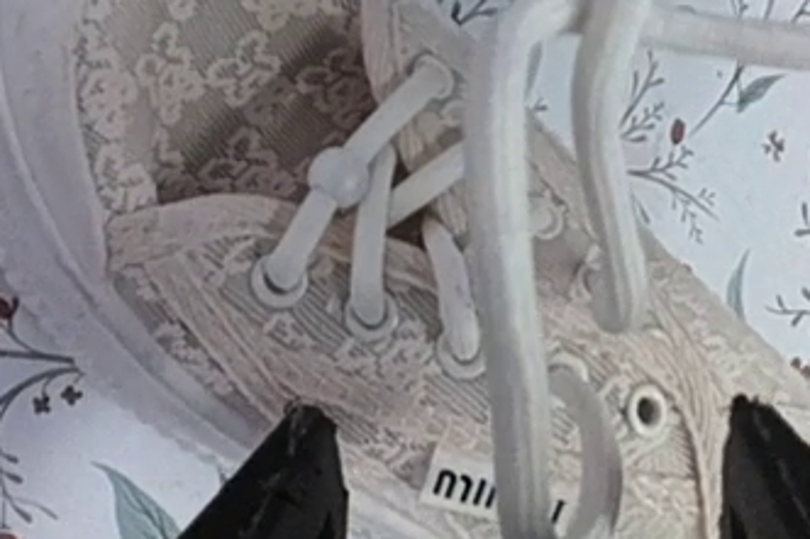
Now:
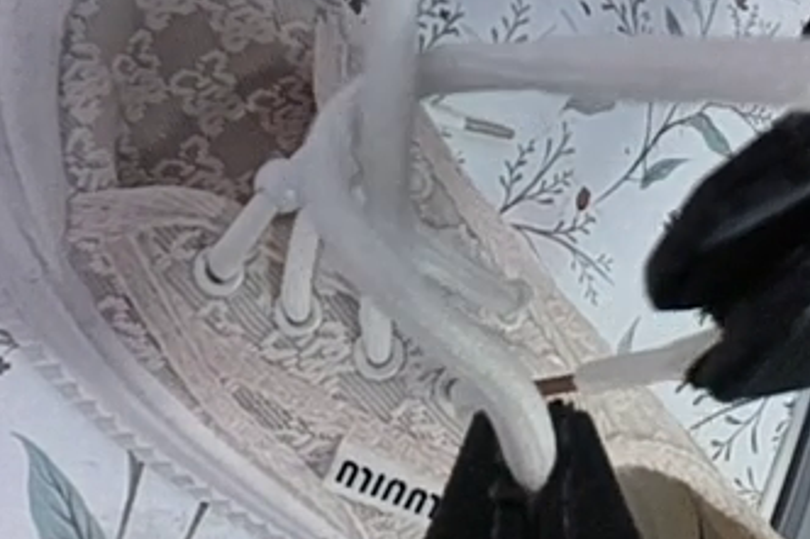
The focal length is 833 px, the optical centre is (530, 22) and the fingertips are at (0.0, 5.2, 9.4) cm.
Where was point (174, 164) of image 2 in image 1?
[223, 163]
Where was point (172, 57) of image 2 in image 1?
[204, 47]
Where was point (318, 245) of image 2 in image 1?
[385, 238]
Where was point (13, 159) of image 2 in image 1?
[39, 188]
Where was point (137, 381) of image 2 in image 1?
[207, 409]
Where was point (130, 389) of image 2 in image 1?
[201, 415]
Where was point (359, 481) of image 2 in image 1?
[459, 490]
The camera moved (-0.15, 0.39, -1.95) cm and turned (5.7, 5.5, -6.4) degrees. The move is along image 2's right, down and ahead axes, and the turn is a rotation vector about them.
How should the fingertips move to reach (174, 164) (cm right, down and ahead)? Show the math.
Same point in image 1: (223, 163)
Lens distortion: too large to triangulate
Depth by eye ≈ 13.9 cm
Right of the camera ≈ -6.4 cm
Down from the camera ≈ 2.5 cm
Offset = (right, down, depth) - fingertips = (-6.4, 2.5, 13.9) - (0.0, 5.2, 9.4) = (-6.4, -2.7, 4.5) cm
Between the fingers? no
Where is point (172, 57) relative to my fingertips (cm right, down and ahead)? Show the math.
Same point in image 1: (204, 47)
Lens distortion: too large to triangulate
Depth by eye ≈ 14.9 cm
Right of the camera ≈ -6.8 cm
Down from the camera ≈ 0.7 cm
Offset = (right, down, depth) - fingertips = (-6.8, 0.7, 14.9) - (0.0, 5.2, 9.4) = (-6.8, -4.5, 5.5) cm
Between the fingers? no
